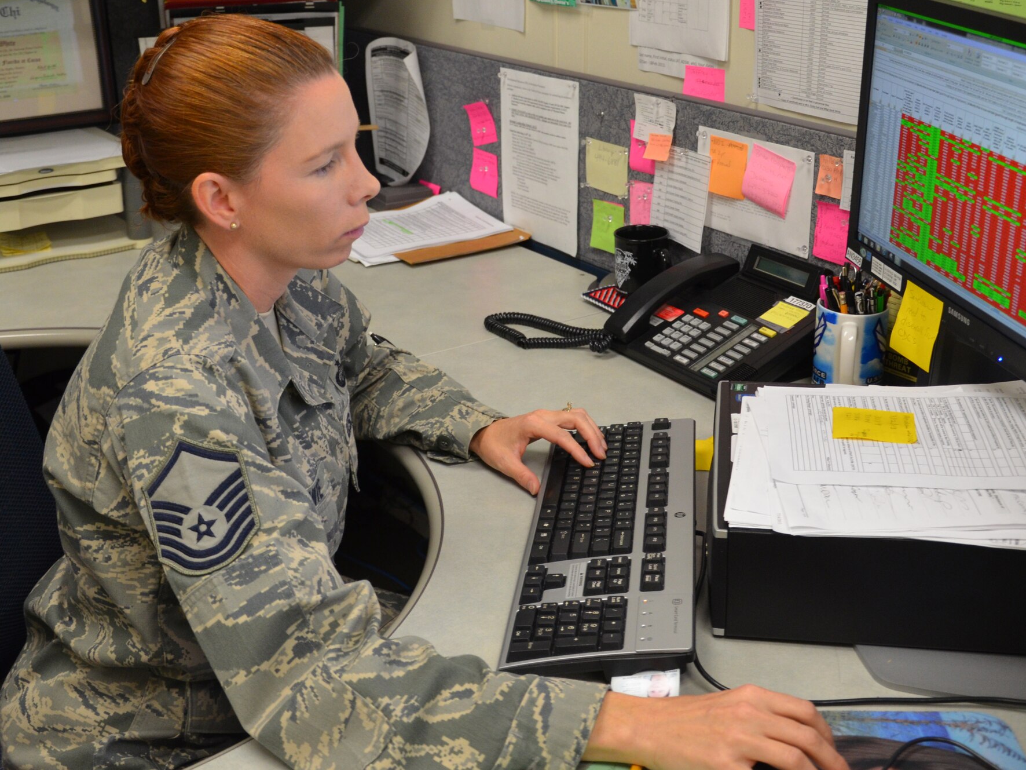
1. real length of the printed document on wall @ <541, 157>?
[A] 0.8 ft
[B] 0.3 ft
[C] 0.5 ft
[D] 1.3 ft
[A] 0.8 ft
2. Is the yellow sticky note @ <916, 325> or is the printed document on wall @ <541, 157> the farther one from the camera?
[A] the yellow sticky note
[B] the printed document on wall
[B] the printed document on wall
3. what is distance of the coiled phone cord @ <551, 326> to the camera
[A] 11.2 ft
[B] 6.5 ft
[B] 6.5 ft
